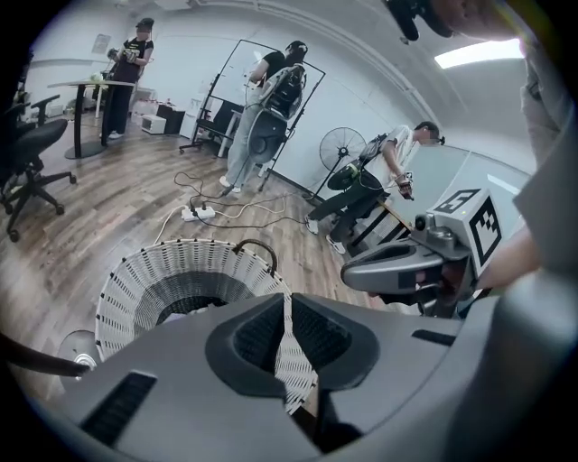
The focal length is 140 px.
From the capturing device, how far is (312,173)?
8.454 ft

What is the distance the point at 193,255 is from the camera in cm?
31.2

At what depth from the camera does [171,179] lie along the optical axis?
3.165 ft

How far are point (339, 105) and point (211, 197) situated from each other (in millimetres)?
2624

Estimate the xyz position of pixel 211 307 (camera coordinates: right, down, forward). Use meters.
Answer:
(-0.292, 0.303, 0.442)

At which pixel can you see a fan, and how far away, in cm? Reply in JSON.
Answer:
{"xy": [337, 149], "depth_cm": 208.5}

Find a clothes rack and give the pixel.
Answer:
(295, 124)

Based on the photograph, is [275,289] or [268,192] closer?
[275,289]

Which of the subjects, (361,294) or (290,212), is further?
(290,212)

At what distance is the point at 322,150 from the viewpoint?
2.199 metres

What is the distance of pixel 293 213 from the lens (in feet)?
5.486

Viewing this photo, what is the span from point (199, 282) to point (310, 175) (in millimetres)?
2639

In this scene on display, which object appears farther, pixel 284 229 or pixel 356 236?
pixel 356 236

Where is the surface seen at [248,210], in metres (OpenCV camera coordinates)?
(-0.360, -0.163, 1.222)

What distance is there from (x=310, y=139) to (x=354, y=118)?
0.952 meters

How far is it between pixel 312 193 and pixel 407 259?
280.0 centimetres

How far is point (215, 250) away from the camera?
332mm

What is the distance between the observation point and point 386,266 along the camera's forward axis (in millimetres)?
112

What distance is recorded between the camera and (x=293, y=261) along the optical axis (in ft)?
3.373

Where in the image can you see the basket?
[153,281]
